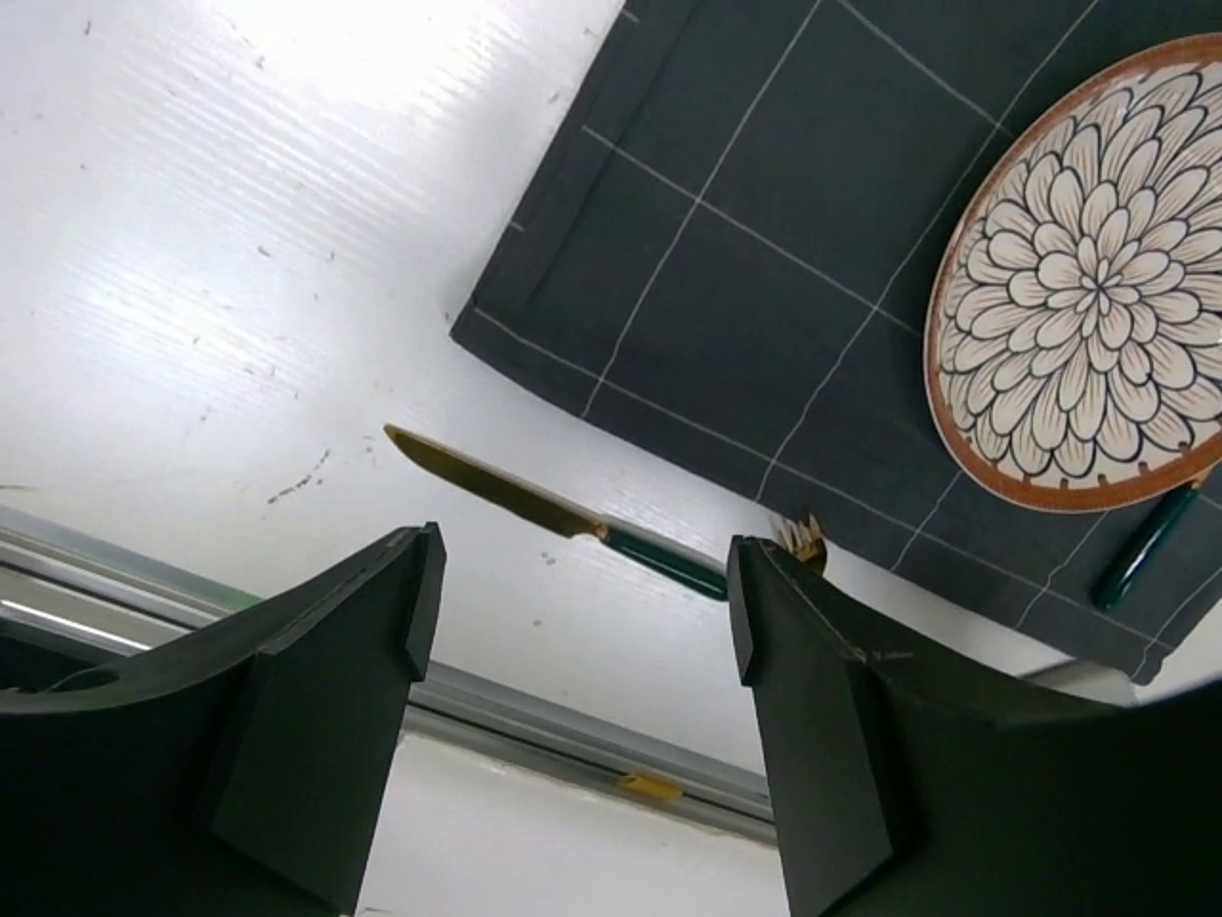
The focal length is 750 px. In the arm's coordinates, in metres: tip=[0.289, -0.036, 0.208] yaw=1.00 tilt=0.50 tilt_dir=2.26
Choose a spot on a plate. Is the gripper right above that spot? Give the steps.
Plate: at (1075, 323)
Going straight down, the gripper lands at: (526, 329)
Error right in the image ≈ 0.259 m
Error up in the image ≈ -0.002 m
Image right, in the arm's axes = (cos(yaw), sin(yaw)) = (cos(1.00), sin(1.00)) = (0.540, 0.841)
Image up, in the arm's axes = (-sin(yaw), cos(yaw)) = (-0.841, 0.540)
Move = error right × image right + error up × image up = 0.259 × (0.540, 0.841) + (-0.002) × (-0.841, 0.540) = (0.142, 0.217) m
Goal = tip + move = (0.289, -0.036) + (0.142, 0.217) = (0.431, 0.181) m
Distance to move = √(0.142² + 0.217²) = 0.259 m
Lined up (within 0.02 m)? 0.259 ≥ 0.02, so no
